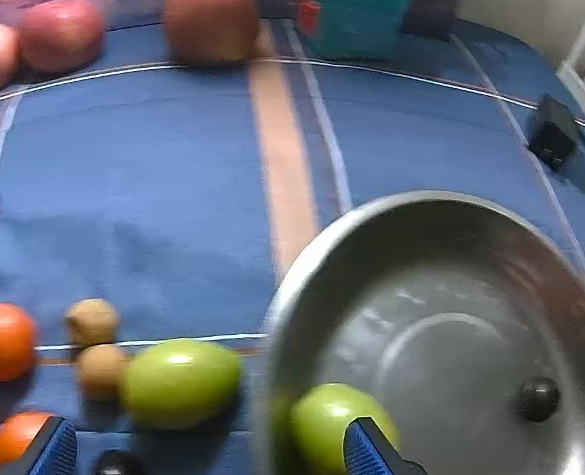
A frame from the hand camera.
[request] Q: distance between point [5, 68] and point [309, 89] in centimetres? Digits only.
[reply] 26.0
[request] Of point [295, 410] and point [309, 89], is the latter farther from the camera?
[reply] yep
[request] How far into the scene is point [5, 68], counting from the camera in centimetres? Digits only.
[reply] 25.7
